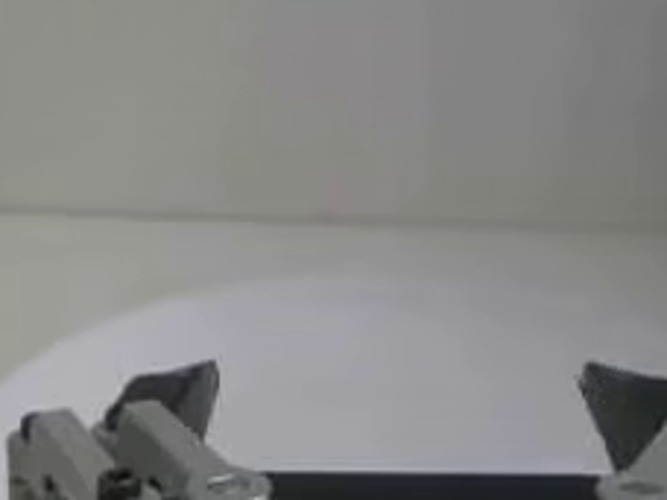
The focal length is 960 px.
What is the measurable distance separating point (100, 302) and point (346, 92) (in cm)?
20.6

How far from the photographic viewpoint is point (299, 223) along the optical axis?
25.10 inches

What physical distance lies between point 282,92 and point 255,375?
0.784 ft

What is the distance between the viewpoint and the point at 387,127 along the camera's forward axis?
0.62 m

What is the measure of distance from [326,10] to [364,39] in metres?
0.03

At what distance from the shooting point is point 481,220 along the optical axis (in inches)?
25.23

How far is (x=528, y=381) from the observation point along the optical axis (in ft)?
1.42

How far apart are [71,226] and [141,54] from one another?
118 mm

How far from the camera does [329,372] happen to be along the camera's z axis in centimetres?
43.3

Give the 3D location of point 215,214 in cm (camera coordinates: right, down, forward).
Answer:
(-7.8, -2.4, 63.5)

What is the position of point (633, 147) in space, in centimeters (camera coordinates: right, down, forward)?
(19.9, -6.8, 62.6)

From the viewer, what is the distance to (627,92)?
61.2 centimetres

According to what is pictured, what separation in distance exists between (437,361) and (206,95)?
10.03 inches

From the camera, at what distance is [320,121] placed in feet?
2.01

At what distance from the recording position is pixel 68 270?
551 millimetres

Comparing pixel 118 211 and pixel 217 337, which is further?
pixel 118 211

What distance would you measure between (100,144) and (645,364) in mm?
361

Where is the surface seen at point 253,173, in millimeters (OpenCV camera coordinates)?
(-52, -51, 625)

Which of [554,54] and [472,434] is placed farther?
[554,54]

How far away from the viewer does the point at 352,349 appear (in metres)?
0.45
